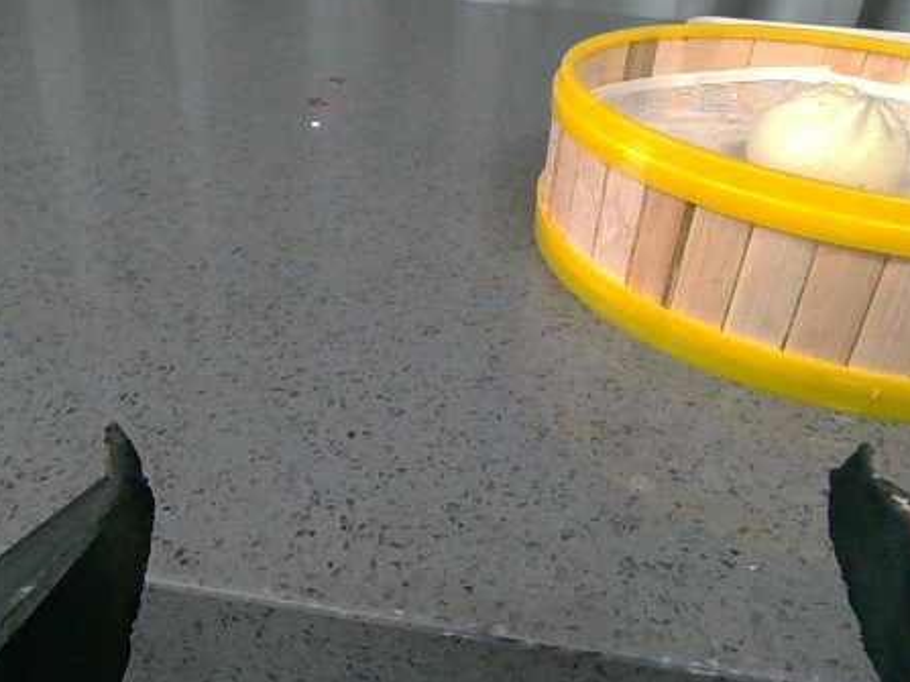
> fingertips to the bun, forward component along the tool axis only?
A. 211 mm
B. 141 mm
A
> What lateral offset separates the bun from the gripper's fingertips?
A. right by 146 mm
B. left by 146 mm
A
